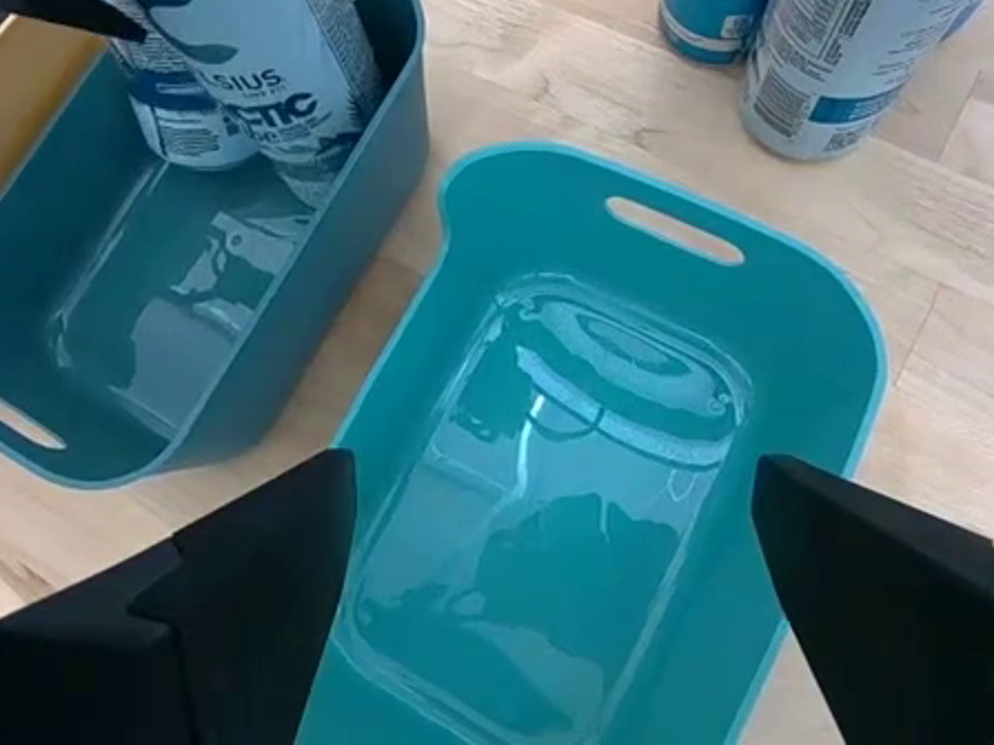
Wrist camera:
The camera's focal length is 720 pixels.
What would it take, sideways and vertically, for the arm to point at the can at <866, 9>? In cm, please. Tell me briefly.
Shift it 10.1 centimetres to the right and 7.6 centimetres up.
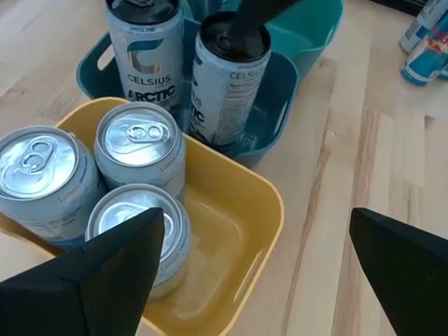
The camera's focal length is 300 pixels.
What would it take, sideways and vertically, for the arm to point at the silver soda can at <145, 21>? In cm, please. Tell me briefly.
Shift it 7.6 centimetres to the left and 8.3 centimetres up.
